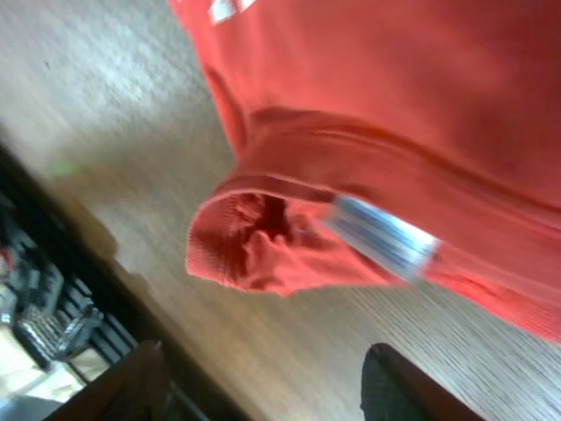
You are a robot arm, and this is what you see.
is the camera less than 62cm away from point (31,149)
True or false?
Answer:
true
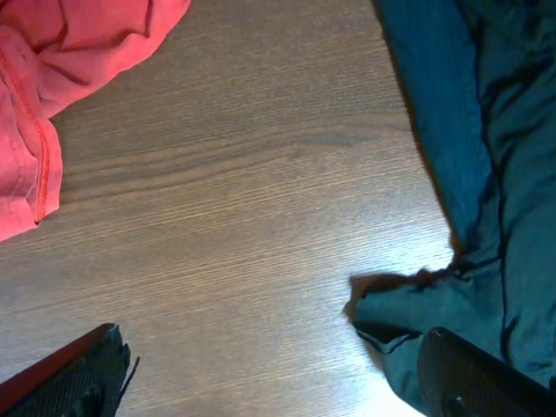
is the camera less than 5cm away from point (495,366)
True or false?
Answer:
false
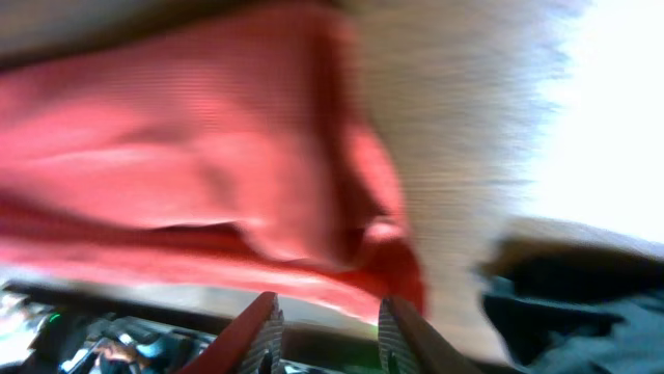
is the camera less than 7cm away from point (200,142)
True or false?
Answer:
false
